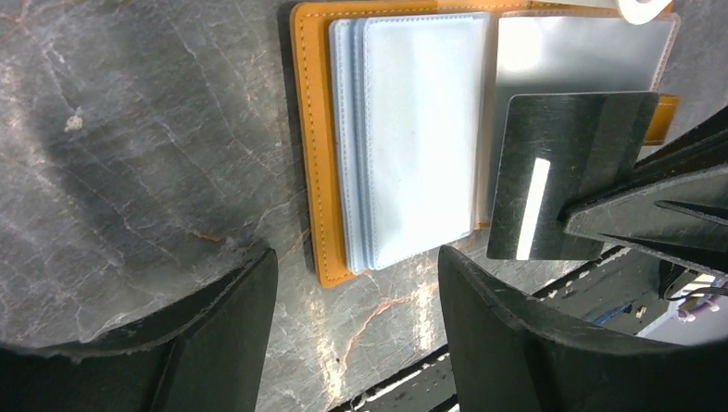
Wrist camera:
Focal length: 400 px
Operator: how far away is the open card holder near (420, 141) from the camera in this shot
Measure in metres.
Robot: 0.153 m.
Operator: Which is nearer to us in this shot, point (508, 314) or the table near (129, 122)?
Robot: Point (508, 314).
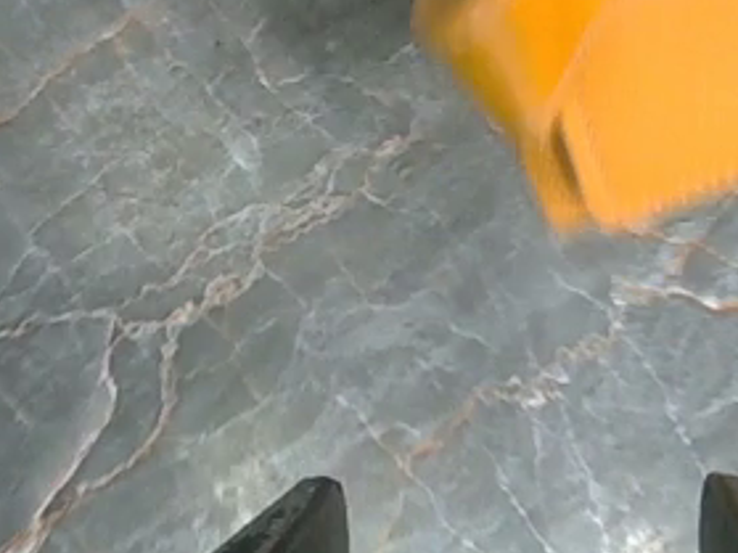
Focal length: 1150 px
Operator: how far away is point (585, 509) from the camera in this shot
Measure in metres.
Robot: 0.218 m.
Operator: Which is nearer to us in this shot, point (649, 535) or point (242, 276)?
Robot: Point (242, 276).
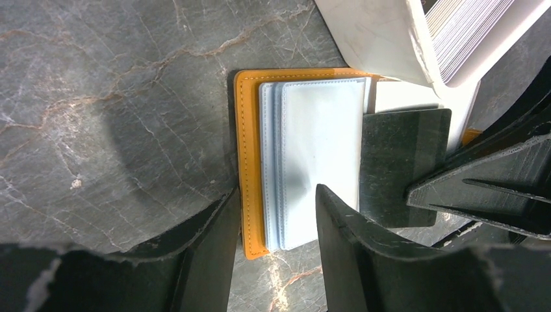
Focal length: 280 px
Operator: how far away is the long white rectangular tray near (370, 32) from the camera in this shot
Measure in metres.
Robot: 0.121 m.
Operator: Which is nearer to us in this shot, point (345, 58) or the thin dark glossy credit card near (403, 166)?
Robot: Point (345, 58).
